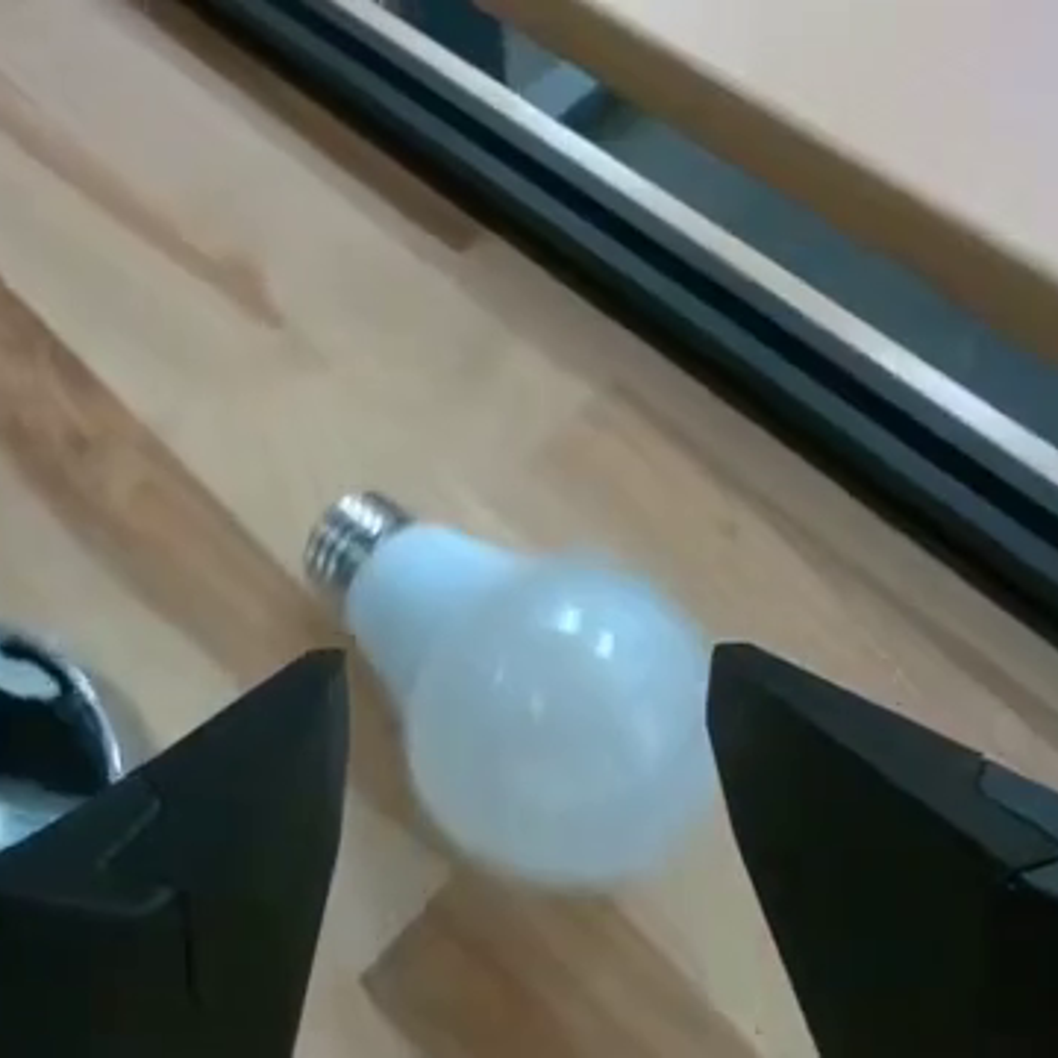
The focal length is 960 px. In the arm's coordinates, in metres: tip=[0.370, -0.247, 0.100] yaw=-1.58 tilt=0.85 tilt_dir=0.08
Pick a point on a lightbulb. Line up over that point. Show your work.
Lightbulb: at (536, 656)
Spot straight below the gripper: (567, 794)
Gap right in the picture: about -0.004 m
Gap up in the picture: about 0.023 m
Picture right, in the arm's axes = (cos(yaw), sin(yaw)) = (cos(-1.58), sin(-1.58)) = (-0.009, -1.000)
Picture up, in the arm's axes = (-sin(yaw), cos(yaw)) = (1.000, -0.009)
Move = gap right * picture right + gap up * picture up = -0.004 * (-0.009, -1.000) + 0.023 * (1.000, -0.009) = (0.023, 0.004) m
Goal = tip + move = (0.370, -0.247) + (0.023, 0.004) = (0.393, -0.243) m
Length of the move = sqrt(0.023^2 + 0.004^2) = 0.023 m
Lined up already (within 0.02 m)? 0.023 >= 0.02, so no
